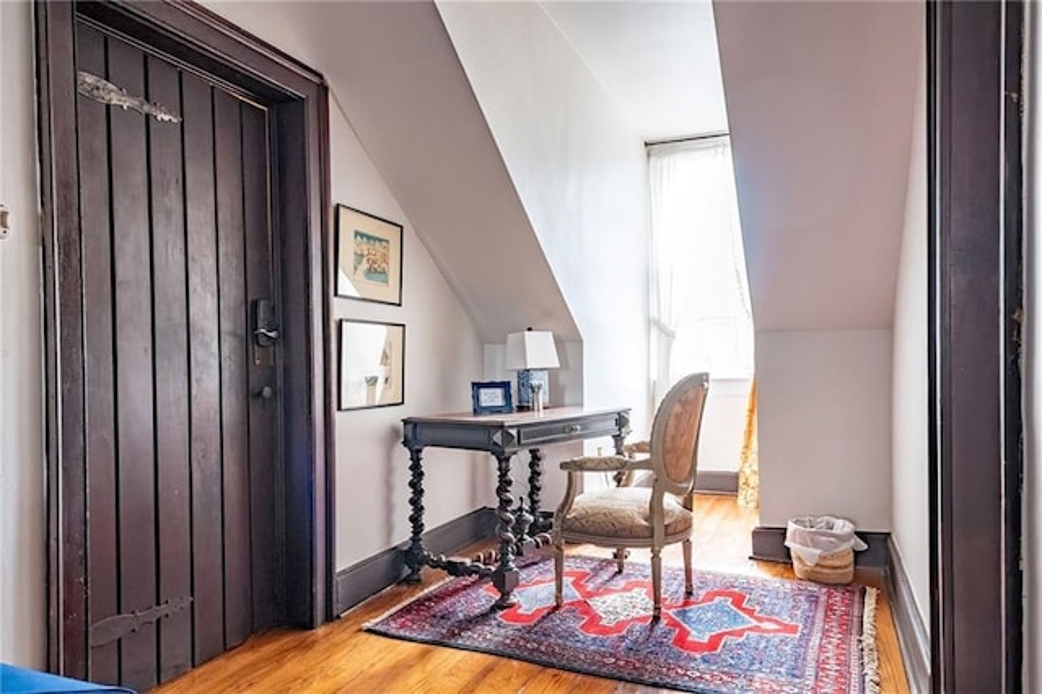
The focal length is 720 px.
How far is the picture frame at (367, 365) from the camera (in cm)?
302.8
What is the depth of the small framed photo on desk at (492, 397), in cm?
339.6
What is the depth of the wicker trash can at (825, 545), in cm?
307.3
